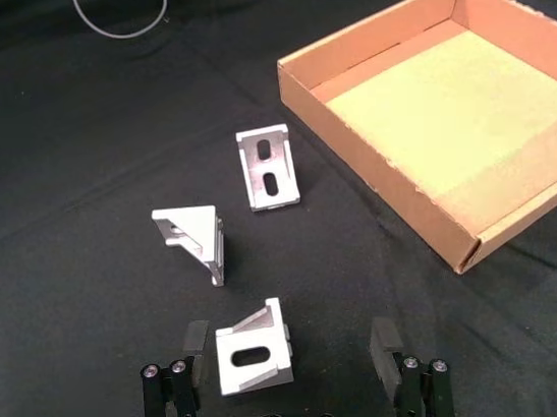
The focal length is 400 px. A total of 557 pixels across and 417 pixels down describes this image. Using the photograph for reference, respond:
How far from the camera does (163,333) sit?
0.242 m

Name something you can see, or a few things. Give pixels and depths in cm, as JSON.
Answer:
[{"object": "box", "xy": [373, 171], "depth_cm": 27.5}]

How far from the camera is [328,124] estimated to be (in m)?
0.294

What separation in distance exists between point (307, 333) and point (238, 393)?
5.1 cm

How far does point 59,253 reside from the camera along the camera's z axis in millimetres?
275

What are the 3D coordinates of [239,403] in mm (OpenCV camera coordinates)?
(-21, 106, 219)

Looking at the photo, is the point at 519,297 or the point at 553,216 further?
the point at 553,216

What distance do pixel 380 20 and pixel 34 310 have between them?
346mm

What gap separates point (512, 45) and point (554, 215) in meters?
0.171

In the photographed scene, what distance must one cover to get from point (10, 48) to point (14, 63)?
0.104ft

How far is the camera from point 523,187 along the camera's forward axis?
28.1 centimetres

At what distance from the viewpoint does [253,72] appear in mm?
368

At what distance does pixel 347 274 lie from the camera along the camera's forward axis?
256mm

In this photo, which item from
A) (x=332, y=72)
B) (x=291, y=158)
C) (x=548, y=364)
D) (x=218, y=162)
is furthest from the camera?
(x=332, y=72)

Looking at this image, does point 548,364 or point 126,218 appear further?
point 126,218

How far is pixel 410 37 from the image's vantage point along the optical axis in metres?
0.378

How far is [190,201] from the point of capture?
0.960ft

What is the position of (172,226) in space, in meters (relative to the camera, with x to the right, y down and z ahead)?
(-0.067, 0.011, 0.251)
